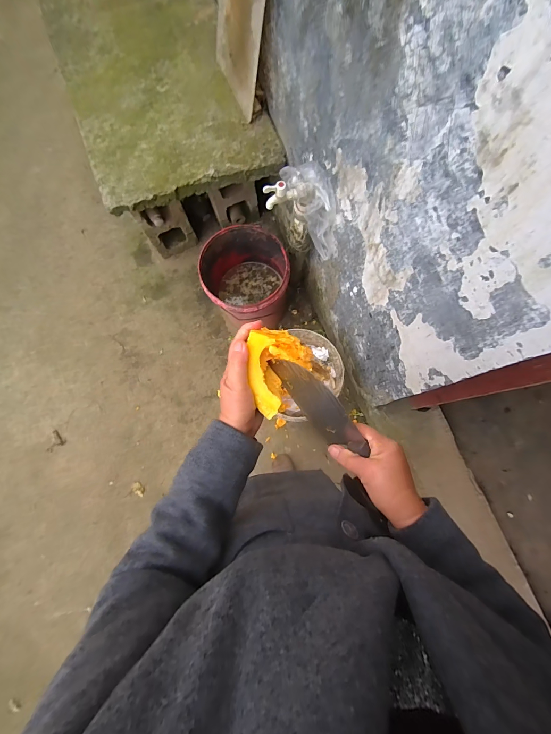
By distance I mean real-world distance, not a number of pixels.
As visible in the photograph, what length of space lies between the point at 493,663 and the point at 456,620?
0.024m

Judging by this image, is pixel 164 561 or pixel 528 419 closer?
pixel 164 561

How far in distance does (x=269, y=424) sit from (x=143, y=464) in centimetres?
55.0

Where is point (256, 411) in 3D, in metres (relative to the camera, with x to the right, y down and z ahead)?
(-0.024, 0.056, 0.392)

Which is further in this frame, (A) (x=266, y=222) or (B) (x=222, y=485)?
(A) (x=266, y=222)

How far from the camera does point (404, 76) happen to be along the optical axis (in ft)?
1.526

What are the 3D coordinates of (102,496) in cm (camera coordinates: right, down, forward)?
(-71.2, 53.4, 127.0)

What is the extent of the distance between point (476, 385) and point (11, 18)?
2.629 meters

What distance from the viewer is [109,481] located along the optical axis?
1275 mm

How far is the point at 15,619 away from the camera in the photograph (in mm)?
1306

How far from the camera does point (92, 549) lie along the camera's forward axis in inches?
47.31

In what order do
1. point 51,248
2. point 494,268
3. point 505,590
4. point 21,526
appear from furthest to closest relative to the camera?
point 51,248, point 21,526, point 494,268, point 505,590

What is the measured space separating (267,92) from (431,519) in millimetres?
1252

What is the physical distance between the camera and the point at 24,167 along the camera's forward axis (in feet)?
4.744

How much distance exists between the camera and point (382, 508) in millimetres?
352

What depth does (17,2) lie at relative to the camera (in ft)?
5.044

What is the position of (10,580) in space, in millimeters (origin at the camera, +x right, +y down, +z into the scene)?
(-1067, 863, 1245)

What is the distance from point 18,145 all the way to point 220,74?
1.097m

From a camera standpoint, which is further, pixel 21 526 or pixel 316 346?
pixel 21 526

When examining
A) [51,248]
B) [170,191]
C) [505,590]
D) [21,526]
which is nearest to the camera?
[505,590]

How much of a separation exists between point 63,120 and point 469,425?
2.276 metres

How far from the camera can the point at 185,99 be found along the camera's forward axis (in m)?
1.043

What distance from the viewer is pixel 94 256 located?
1381 millimetres
